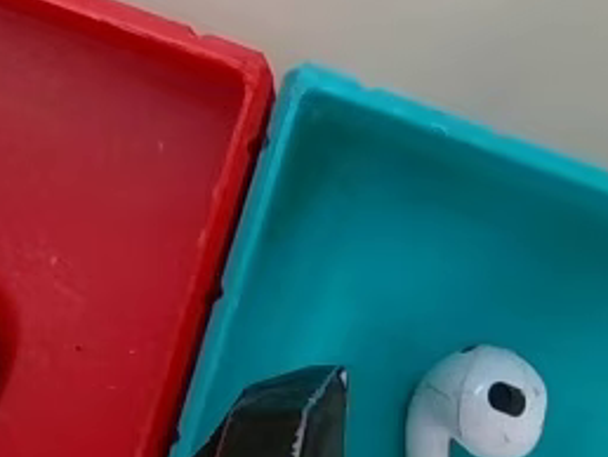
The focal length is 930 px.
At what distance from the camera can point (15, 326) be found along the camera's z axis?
0.123 meters

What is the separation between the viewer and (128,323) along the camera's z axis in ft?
0.399

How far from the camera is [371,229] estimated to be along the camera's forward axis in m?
0.120

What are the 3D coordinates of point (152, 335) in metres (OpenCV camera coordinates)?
(-0.019, 0.014, 0.122)

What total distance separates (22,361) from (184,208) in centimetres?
2.9

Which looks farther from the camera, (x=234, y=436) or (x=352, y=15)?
(x=352, y=15)

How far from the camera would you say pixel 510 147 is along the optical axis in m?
0.094

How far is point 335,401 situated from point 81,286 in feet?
0.127

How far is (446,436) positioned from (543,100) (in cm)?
4.6

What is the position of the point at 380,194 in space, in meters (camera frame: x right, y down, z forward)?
(0.010, -0.004, 0.120)

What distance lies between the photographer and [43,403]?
0.123m

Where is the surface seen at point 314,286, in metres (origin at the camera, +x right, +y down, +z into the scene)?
(0.002, 0.008, 0.121)

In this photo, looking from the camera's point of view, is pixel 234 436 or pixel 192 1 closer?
pixel 234 436

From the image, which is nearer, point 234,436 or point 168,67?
point 234,436

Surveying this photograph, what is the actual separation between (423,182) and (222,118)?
26 mm

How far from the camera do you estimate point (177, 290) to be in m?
0.122

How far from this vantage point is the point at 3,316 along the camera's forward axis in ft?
0.402

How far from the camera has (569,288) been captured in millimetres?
121

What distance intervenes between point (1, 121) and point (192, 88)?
0.077ft

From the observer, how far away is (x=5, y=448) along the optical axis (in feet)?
0.406
